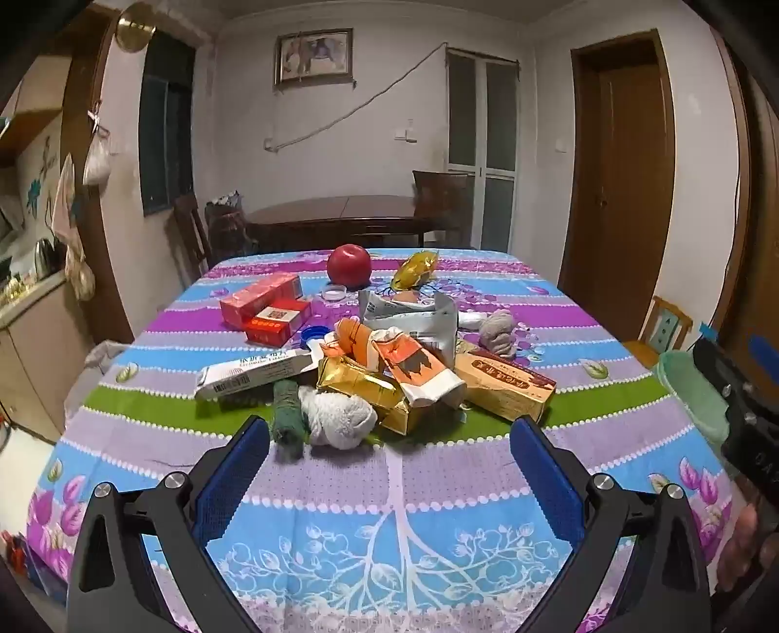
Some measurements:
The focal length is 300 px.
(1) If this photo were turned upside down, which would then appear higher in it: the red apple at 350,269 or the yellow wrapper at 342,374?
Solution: The yellow wrapper
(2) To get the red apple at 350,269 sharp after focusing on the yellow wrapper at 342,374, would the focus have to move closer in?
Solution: No
